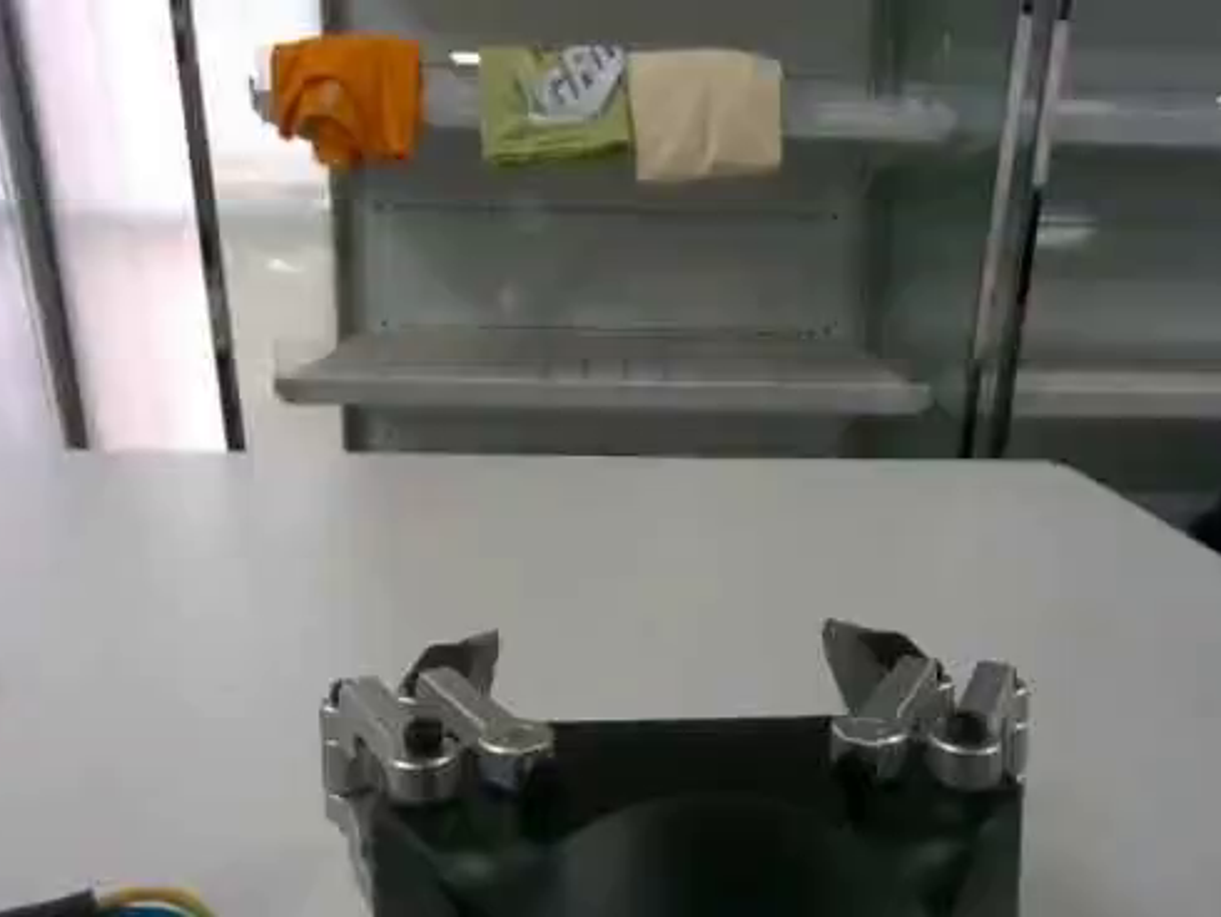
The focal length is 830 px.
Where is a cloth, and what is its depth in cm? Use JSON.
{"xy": [706, 93], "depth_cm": 103.5}
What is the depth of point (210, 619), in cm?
37.0
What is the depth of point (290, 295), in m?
1.472
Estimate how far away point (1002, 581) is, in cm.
42.9
